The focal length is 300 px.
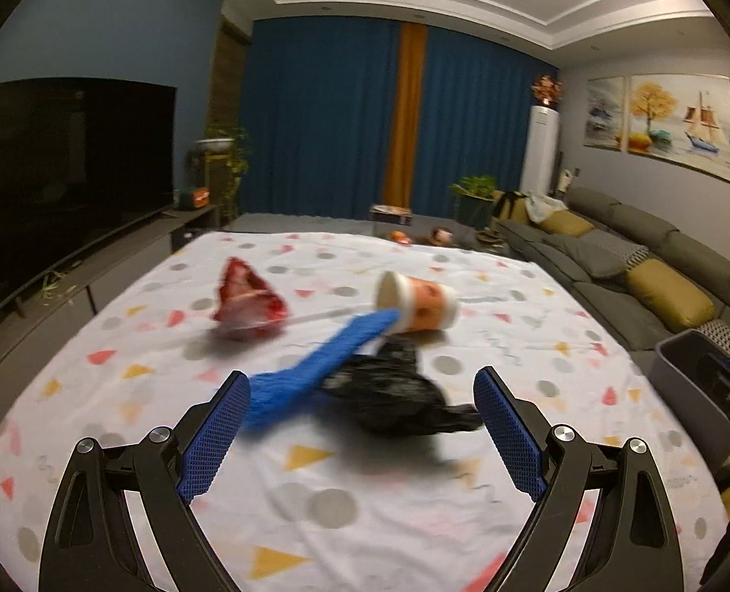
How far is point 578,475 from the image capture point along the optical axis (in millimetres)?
50

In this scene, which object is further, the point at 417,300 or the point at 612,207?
the point at 612,207

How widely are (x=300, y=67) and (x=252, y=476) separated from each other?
3470 mm

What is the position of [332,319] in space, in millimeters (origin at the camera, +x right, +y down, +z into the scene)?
(-38, 27, 349)

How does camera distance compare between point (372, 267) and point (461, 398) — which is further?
point (372, 267)

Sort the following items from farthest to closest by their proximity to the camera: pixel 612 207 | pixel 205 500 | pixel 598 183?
1. pixel 598 183
2. pixel 612 207
3. pixel 205 500

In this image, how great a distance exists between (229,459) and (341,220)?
310.6 centimetres

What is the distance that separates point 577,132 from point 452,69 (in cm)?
151.3

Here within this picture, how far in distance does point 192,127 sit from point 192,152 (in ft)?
0.750

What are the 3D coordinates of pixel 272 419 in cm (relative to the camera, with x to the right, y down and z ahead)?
(-7.2, 9.7, 21.3)

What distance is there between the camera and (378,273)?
0.477 m

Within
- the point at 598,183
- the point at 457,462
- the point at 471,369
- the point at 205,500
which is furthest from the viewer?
the point at 598,183

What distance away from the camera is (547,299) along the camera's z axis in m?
0.462

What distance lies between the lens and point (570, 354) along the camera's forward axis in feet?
1.049

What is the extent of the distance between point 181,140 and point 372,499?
7.987 ft

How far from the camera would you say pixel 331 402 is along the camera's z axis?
0.237 meters

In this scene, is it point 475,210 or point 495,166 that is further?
point 495,166

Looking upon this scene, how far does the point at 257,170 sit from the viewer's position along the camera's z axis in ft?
9.752

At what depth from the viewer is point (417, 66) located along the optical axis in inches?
96.52

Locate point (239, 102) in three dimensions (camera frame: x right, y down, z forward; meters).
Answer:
(-1.376, -2.118, 2.579)

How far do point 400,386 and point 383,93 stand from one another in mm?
3258

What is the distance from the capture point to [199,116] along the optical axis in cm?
185.8

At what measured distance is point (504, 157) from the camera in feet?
9.504
